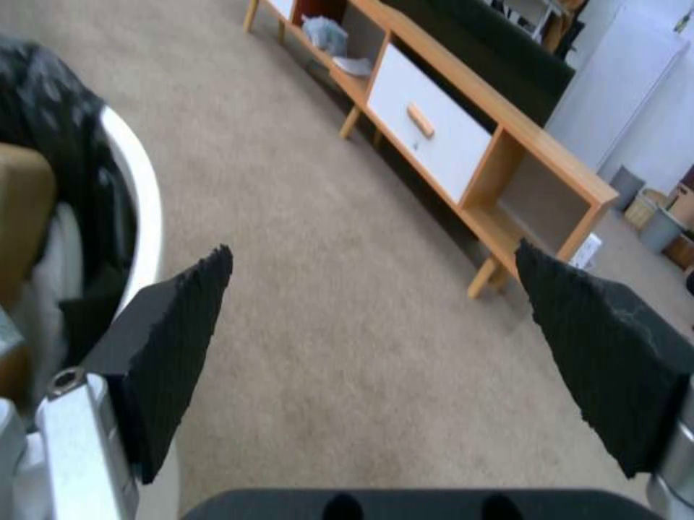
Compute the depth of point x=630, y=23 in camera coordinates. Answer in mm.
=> 2909
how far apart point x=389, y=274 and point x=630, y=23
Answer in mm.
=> 3297
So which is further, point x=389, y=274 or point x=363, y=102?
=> point x=363, y=102
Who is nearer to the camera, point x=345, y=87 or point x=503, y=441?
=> point x=503, y=441
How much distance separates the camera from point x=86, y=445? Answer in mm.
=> 60
